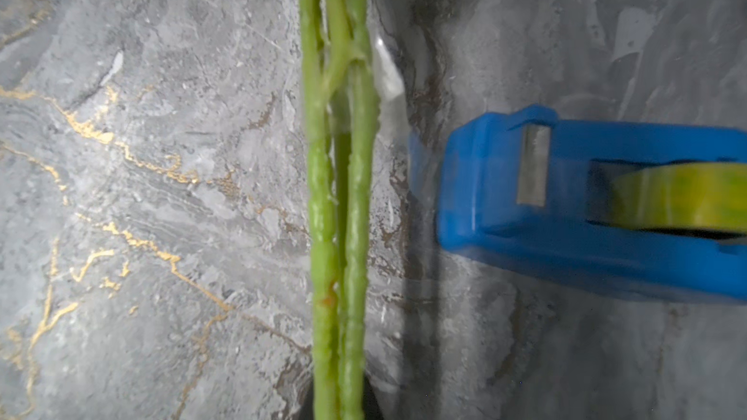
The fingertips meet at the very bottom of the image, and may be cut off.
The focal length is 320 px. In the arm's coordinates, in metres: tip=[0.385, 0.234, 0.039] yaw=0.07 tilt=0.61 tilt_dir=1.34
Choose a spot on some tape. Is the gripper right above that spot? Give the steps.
Tape: at (652, 205)
Spot straight below the gripper: (326, 363)
Gap right in the picture ≈ 0.098 m
Gap up in the picture ≈ 0.054 m
Picture right, in the arm's axes = (cos(yaw), sin(yaw)) = (cos(0.07), sin(0.07)) = (0.998, 0.070)
Picture up, in the arm's axes = (-sin(yaw), cos(yaw)) = (-0.070, 0.998)
Move = gap right × picture right + gap up × picture up = 0.098 × (0.998, 0.070) + 0.054 × (-0.070, 0.998) = (0.094, 0.061) m
New position = tip + move = (0.385, 0.234) + (0.094, 0.061) = (0.479, 0.295) m
Length of the move = √(0.094² + 0.061²) = 0.112 m
Lined up (within 0.02 m)? 0.112 ≥ 0.02, so no
